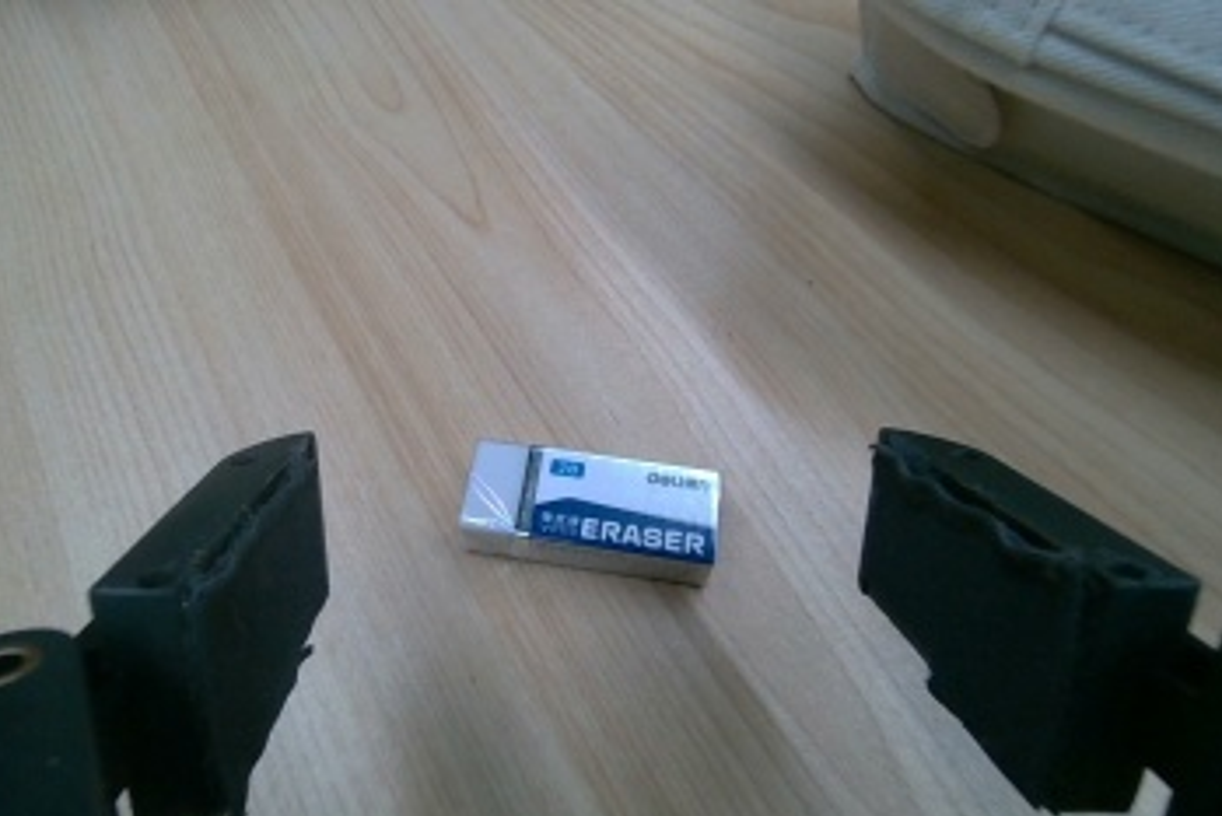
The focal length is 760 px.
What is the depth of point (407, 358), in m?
0.157
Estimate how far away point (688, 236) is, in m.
0.172
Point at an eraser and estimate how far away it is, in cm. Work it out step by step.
Position in the image: (561, 506)
Edges: (467, 493), (716, 530)
Apparent size = √((716 − 467)² + (530 − 493)²) = 252 px
Real size ≈ 4.1 cm
Distance from the camera = focal length × real size ÷ apparent size = 760 × 4.1 ÷ 252 = 12.4 cm
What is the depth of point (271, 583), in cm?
7.7
